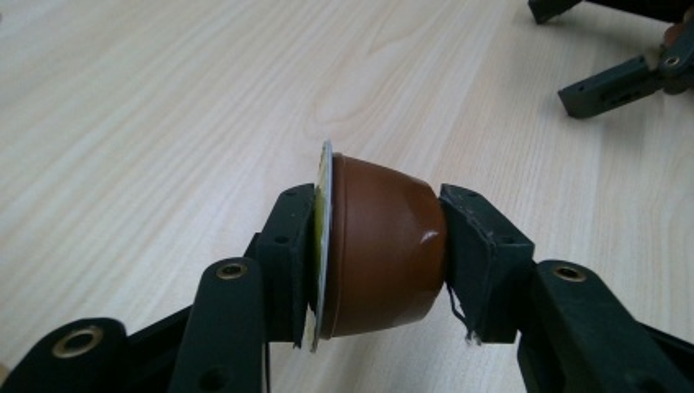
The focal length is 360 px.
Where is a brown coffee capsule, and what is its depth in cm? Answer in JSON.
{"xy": [380, 244], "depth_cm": 8.2}
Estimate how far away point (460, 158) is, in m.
0.20
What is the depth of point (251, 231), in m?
0.17
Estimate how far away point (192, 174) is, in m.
0.18
